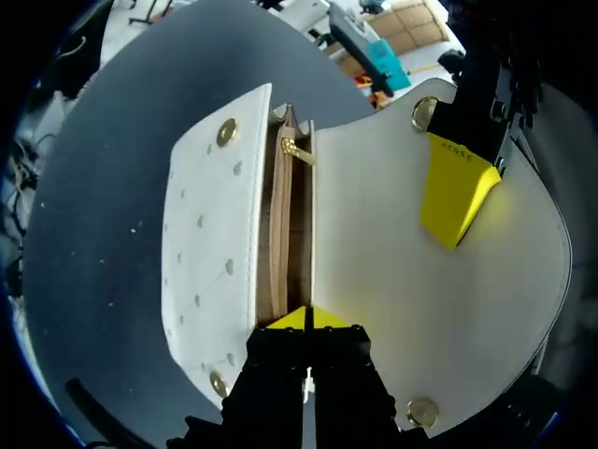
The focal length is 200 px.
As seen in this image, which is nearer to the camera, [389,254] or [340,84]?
[389,254]

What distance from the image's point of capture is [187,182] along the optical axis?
12.1 centimetres

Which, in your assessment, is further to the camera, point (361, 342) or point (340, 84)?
point (340, 84)

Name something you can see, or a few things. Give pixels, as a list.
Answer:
- gold stud (226, 131)

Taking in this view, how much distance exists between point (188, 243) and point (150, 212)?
3.34 inches

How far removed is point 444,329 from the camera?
64 millimetres

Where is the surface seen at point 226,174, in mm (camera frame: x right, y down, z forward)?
(-44, -31, 97)

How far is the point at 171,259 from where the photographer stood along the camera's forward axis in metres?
0.130

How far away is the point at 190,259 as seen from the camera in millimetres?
113

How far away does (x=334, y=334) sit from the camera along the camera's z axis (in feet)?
0.247

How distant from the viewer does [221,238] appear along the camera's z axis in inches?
3.84

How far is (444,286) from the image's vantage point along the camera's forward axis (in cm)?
6.7

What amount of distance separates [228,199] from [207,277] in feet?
0.153

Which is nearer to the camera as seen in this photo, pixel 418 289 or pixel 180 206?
pixel 418 289

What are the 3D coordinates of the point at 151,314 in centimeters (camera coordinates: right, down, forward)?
(-15.3, 8.0, 13.5)

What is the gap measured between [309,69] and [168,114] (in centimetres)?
36.9

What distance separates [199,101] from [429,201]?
0.270m

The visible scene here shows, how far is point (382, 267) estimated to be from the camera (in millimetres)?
91
